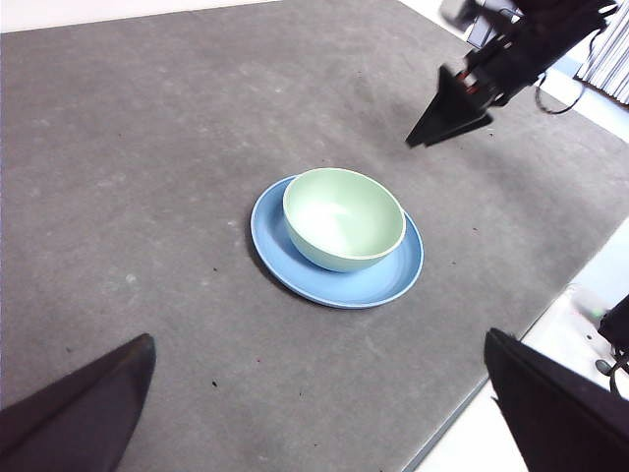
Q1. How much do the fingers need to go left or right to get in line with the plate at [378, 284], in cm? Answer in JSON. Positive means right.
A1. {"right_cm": 6.1}

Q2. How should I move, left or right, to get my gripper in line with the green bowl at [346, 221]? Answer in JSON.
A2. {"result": "right"}

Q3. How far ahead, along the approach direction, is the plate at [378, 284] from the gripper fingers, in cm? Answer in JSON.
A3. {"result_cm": 33.2}

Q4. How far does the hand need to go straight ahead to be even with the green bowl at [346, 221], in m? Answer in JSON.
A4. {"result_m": 0.412}

